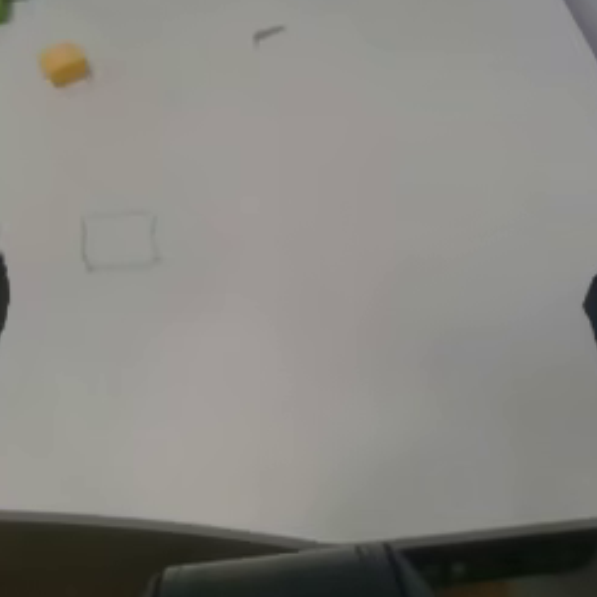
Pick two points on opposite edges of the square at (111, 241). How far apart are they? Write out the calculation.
Real span ≈ 4.9 cm
Edge pixels: (82, 243), (155, 239)
Span in pixels = √((155 − 82)² + (243 − 239)²) = 73 px
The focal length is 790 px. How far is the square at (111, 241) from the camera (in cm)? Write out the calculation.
Depth = focal length × real span ÷ span in pixels = 790 × 4.9 ÷ 73 = 53.0 cm
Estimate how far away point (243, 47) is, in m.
0.63
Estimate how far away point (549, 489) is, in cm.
40.5
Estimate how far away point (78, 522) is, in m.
0.42
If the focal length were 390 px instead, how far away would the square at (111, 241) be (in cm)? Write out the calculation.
Depth = focal length × real span ÷ span in pixels = 390 × 4.9 ÷ 73 = 26.2 cm
